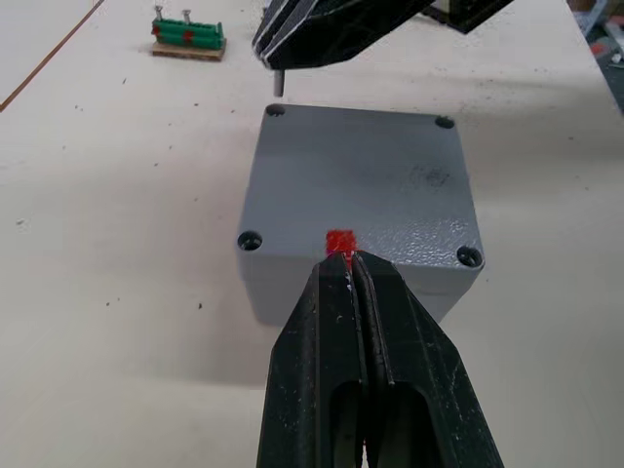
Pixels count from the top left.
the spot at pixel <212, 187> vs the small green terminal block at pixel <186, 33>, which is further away the small green terminal block at pixel <186, 33>
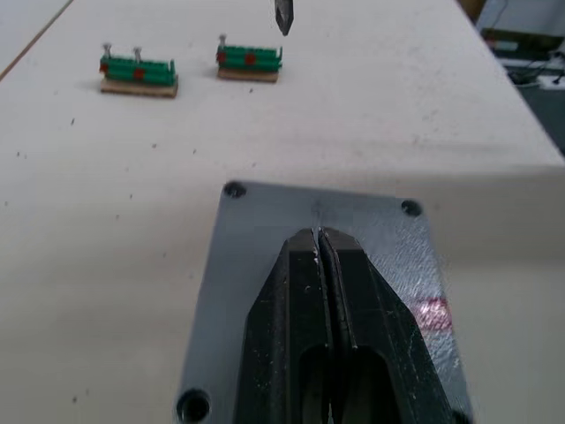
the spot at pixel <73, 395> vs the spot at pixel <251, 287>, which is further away the spot at pixel <73, 395>
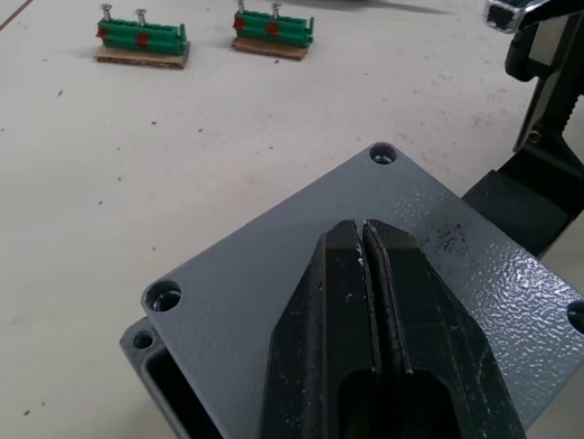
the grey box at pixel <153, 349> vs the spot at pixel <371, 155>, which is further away the spot at pixel <371, 155>
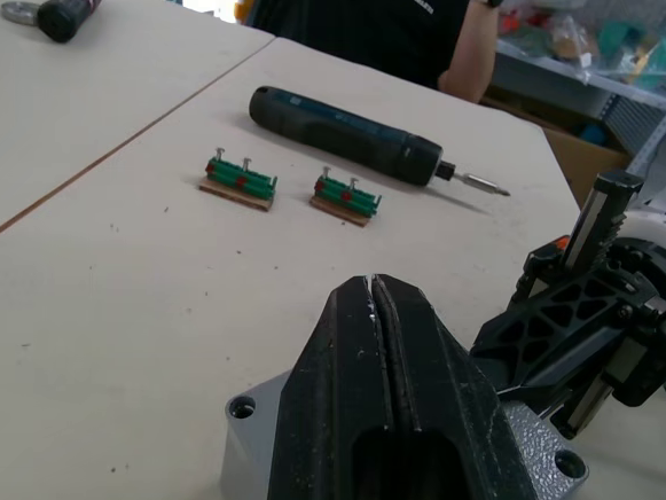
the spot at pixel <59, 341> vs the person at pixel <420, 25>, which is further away the person at pixel <420, 25>
